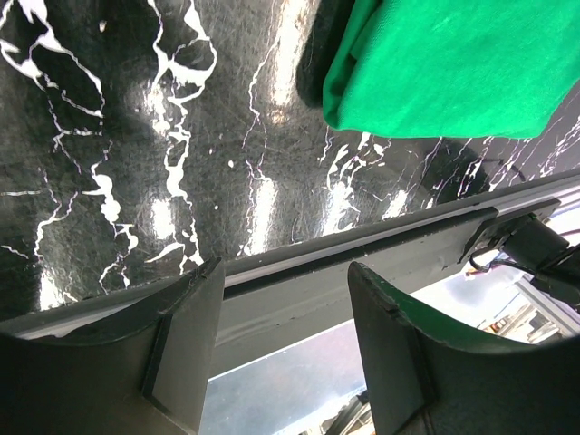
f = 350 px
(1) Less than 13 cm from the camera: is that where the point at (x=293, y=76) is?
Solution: no
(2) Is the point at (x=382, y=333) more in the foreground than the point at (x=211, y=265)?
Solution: yes
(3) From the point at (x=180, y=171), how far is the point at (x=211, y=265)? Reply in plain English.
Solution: The 3D distance between the point at (x=180, y=171) and the point at (x=211, y=265) comes to 7.2 cm.
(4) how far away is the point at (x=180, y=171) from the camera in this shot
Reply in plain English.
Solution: As far as I can tell, the point at (x=180, y=171) is 18.1 cm from the camera.
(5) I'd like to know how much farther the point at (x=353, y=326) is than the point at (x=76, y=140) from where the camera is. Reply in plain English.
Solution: Depth-wise, the point at (x=353, y=326) exceeds the point at (x=76, y=140) by 31.0 cm.
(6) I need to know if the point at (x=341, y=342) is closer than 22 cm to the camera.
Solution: no
